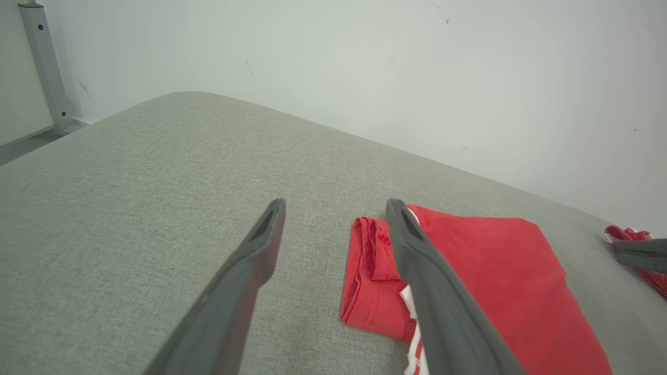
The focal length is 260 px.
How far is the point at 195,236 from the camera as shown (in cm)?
20.1

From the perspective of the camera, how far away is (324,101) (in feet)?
2.002

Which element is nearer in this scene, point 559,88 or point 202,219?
point 202,219

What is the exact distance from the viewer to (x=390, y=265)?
0.658 ft

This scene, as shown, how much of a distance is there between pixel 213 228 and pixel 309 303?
100mm

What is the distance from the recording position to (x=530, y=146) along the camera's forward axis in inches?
24.55

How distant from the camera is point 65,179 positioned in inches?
8.53

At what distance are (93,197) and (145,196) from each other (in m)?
0.040

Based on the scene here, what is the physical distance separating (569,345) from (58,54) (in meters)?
1.077

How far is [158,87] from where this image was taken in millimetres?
628

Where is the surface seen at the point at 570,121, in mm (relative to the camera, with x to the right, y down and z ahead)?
(577, -142, 581)

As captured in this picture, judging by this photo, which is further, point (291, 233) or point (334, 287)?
point (291, 233)

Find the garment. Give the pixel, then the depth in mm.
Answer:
(495, 265), 220 mm

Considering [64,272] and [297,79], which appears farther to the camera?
[297,79]

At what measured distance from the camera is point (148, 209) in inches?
8.29

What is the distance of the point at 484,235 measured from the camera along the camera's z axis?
0.244 meters

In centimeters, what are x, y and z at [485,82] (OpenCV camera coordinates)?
(34.7, -22.0, 55.8)

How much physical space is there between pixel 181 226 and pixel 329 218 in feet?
0.422
